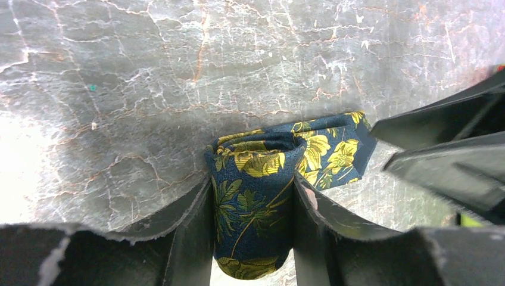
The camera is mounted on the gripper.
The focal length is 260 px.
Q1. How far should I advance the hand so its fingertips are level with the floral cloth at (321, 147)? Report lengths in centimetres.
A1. 5.0

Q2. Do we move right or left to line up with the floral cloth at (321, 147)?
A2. right

